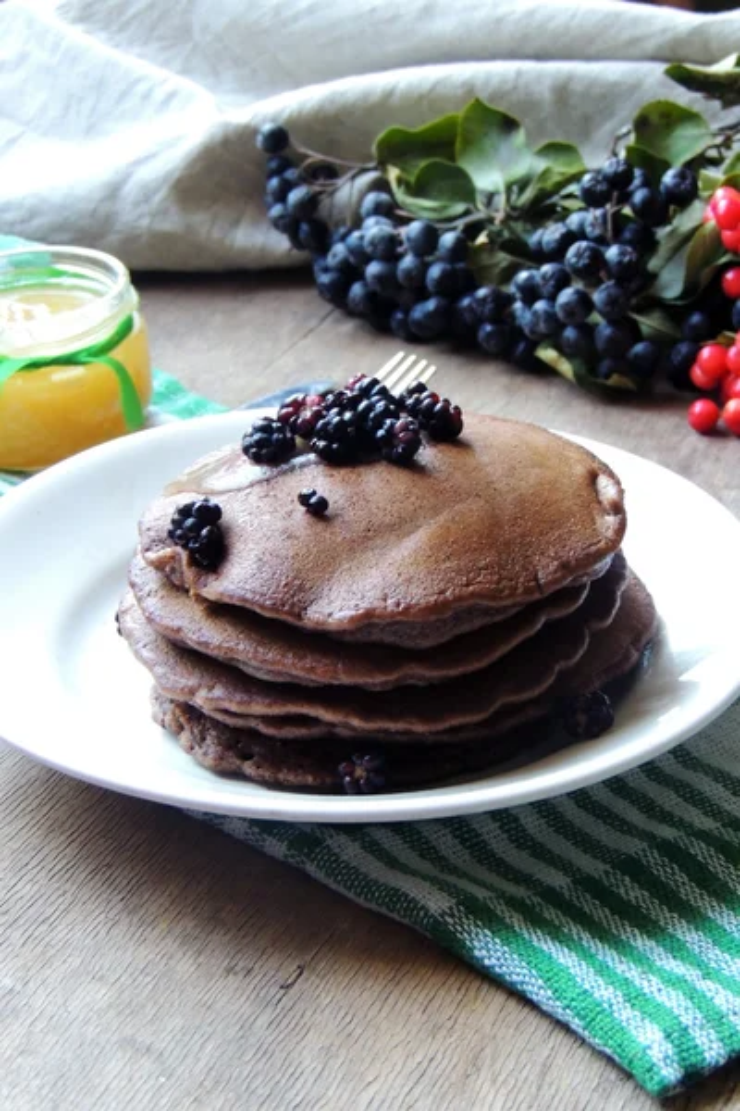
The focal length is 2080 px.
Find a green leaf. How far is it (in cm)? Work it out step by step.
Location: (583, 374)
Edges: (535, 352), (639, 391)
Size in pixels = √((639 − 535)² + (391 − 352)²) = 111 px
Physical size ≈ 4.1 cm
Distance = focal length × physical size ÷ size in pixels = 2080 × 4.1 ÷ 111 = 76.8 cm
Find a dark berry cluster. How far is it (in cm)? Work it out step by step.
Location: (535, 299)
Edges: (272, 221), (724, 313)
Size in pixels = √((724 − 272)² + (313 − 221)²) = 461 px
Physical size ≈ 17.0 cm
Distance = focal length × physical size ÷ size in pixels = 2080 × 17.0 ÷ 461 = 76.7 cm
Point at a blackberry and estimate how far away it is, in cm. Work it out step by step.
Location: (198, 532)
Edges: (189, 502), (211, 569)
Size in pixels = √((211 − 189)² + (569 − 502)²) = 71 px
Physical size ≈ 1.7 cm
Distance = focal length × physical size ÷ size in pixels = 2080 × 1.7 ÷ 71 = 49.8 cm
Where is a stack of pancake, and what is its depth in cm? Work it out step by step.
Location: (389, 610)
Edges: (134, 650), (626, 565)
Size in pixels = √((626 − 134)² + (650 − 565)²) = 499 px
Physical size ≈ 12.1 cm
Distance = focal length × physical size ÷ size in pixels = 2080 × 12.1 ÷ 499 = 50.4 cm
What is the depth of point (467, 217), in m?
0.79
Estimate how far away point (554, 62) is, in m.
0.85
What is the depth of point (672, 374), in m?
0.76
